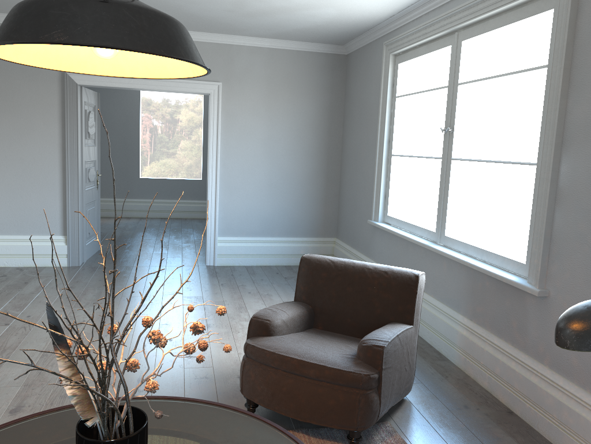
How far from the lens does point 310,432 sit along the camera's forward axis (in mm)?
2680

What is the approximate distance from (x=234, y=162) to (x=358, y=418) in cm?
424

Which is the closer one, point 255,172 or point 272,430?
point 272,430

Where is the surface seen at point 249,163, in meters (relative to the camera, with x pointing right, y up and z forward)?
(-0.57, 0.68, 6.25)

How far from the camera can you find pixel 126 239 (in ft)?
25.2

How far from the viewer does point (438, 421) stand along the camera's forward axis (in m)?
2.89

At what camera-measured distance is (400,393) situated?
2864 mm

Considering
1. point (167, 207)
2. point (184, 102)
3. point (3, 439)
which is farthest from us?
point (184, 102)

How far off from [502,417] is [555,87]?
1880 millimetres

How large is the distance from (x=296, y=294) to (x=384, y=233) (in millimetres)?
1994

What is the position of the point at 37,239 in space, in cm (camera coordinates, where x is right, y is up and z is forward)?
(-294, -24, 583)

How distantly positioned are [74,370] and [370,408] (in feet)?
5.14

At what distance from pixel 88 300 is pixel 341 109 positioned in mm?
3684

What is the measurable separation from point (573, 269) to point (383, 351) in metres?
1.09

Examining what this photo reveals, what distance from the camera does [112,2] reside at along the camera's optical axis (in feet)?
3.44

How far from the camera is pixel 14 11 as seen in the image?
1059mm

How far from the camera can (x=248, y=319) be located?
443 cm

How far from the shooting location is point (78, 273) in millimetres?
5641

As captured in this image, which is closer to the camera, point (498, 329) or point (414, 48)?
point (498, 329)

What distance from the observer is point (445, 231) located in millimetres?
4013

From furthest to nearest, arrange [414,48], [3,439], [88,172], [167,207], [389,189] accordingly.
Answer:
[167,207], [88,172], [389,189], [414,48], [3,439]

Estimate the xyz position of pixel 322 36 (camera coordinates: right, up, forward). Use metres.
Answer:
(0.30, 2.05, 5.78)

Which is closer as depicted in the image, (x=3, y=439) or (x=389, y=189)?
(x=3, y=439)
